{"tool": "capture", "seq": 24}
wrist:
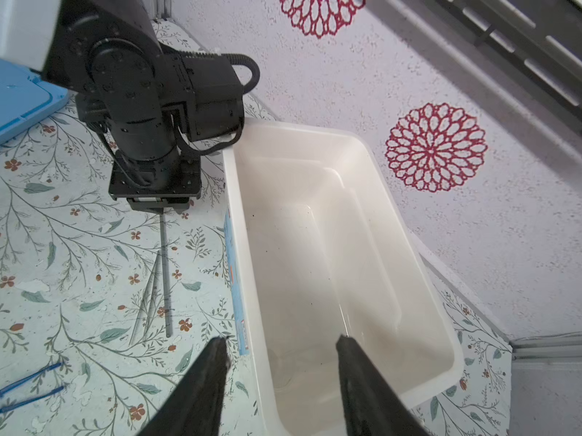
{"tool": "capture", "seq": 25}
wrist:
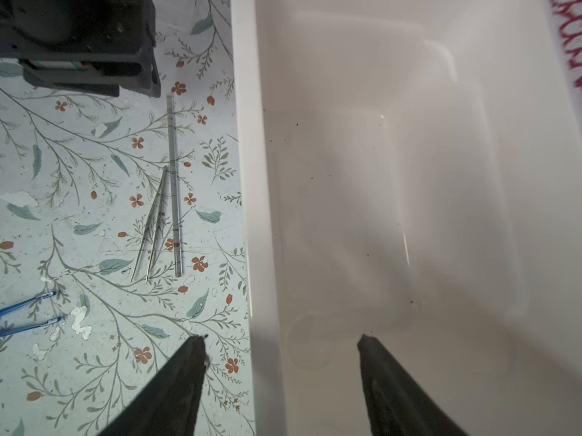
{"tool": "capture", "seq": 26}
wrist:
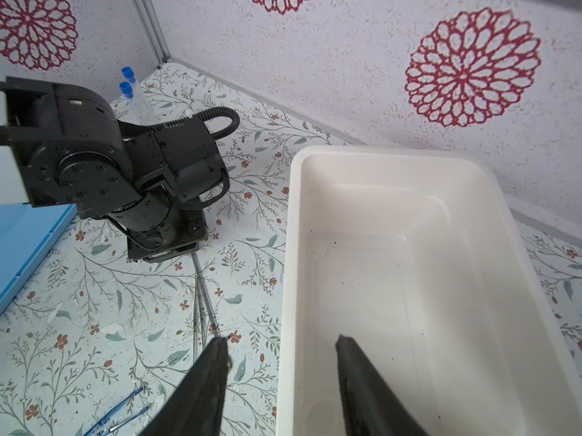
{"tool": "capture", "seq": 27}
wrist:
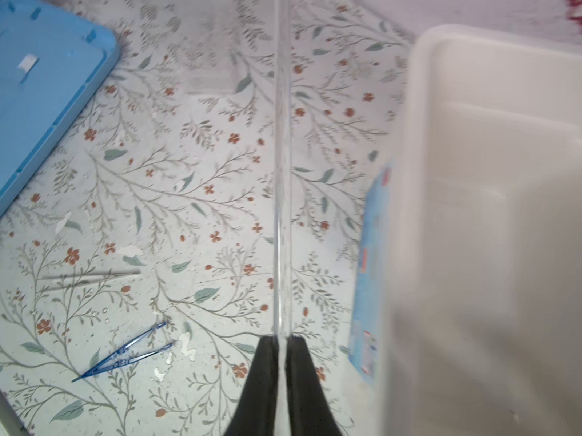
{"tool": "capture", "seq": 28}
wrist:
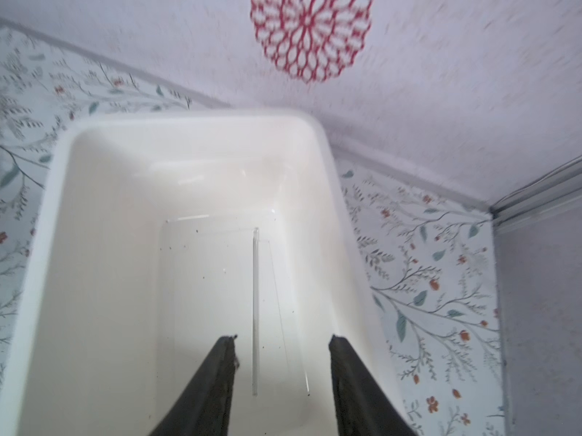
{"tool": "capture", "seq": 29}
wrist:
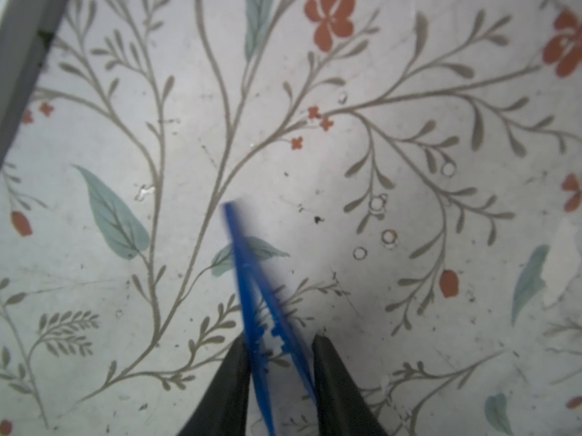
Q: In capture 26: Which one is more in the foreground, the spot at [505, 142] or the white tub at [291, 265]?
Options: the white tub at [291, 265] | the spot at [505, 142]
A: the white tub at [291, 265]
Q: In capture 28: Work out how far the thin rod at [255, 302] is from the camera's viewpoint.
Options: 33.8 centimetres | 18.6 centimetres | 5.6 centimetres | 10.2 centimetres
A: 33.8 centimetres
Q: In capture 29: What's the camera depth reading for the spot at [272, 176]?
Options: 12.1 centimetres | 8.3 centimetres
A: 8.3 centimetres
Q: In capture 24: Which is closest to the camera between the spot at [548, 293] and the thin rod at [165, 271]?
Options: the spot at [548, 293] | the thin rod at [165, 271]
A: the thin rod at [165, 271]
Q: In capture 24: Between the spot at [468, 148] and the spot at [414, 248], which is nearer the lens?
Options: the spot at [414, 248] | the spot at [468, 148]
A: the spot at [414, 248]
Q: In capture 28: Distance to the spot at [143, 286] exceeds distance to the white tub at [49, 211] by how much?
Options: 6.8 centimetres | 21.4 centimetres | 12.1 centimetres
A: 12.1 centimetres
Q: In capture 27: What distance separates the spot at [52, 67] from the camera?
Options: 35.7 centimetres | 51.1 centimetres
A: 35.7 centimetres
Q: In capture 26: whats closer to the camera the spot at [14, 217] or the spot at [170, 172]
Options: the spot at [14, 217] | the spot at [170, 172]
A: the spot at [170, 172]
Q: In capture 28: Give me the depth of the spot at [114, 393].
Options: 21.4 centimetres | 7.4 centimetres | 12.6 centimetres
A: 21.4 centimetres
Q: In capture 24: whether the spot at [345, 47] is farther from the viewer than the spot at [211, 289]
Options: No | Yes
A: Yes
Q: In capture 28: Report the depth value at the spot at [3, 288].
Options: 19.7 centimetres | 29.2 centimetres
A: 29.2 centimetres
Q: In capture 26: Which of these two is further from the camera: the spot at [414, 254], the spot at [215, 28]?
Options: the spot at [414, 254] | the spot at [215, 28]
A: the spot at [215, 28]
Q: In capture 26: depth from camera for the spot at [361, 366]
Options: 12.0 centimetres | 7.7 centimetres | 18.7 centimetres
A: 7.7 centimetres
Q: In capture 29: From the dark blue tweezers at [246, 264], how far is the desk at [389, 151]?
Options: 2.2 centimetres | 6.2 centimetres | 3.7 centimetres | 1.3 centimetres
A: 6.2 centimetres
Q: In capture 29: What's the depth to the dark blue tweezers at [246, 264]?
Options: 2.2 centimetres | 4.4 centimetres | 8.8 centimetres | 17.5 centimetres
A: 8.8 centimetres
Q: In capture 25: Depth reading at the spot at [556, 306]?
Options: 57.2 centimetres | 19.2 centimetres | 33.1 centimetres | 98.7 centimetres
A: 19.2 centimetres
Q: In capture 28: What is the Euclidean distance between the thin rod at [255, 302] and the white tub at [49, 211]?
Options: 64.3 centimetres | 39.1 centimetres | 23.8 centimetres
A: 23.8 centimetres
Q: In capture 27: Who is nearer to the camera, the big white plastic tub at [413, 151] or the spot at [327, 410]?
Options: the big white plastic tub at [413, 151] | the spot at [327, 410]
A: the spot at [327, 410]
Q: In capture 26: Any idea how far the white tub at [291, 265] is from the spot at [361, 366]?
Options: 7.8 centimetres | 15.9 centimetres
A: 15.9 centimetres
